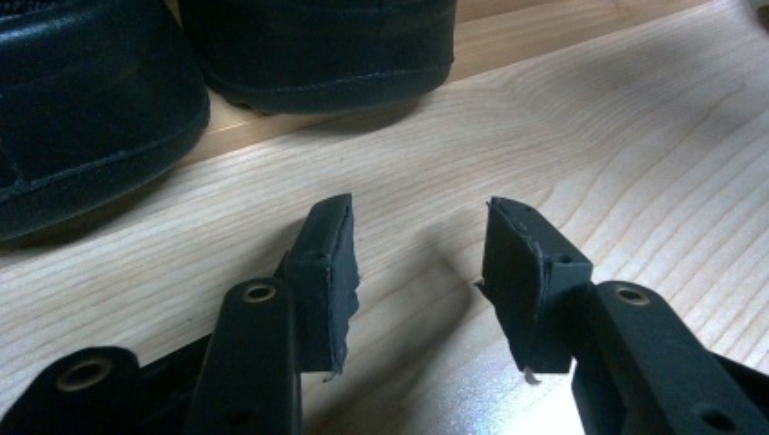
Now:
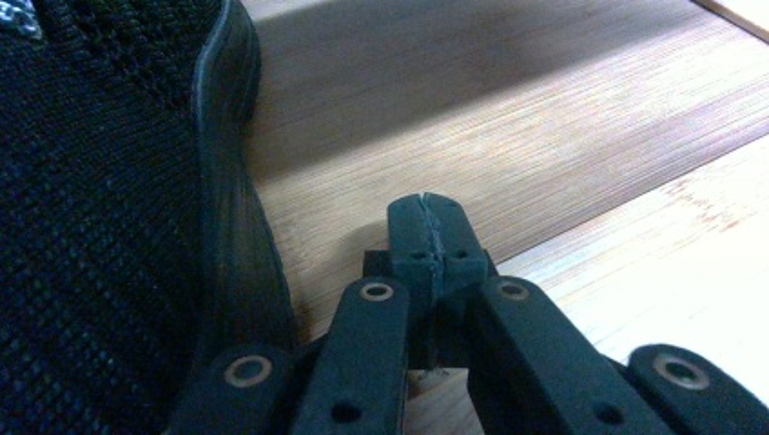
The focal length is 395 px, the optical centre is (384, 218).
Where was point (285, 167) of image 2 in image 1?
out of view
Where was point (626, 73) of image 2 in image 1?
out of view
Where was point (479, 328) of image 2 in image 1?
on the gripper
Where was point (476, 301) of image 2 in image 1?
on the gripper
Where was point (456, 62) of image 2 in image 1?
out of view
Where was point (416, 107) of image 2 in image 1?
out of view
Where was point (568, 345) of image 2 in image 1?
on the gripper
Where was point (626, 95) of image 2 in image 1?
out of view
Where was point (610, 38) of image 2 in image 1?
out of view
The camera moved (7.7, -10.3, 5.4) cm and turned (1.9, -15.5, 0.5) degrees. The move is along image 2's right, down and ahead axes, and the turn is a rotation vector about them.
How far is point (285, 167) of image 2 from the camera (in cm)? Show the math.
In image 1: out of view, so can't triangulate
Depth by eye: about 13.5 cm
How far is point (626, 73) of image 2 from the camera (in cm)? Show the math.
In image 1: out of view, so can't triangulate
Depth by eye: about 15.1 cm
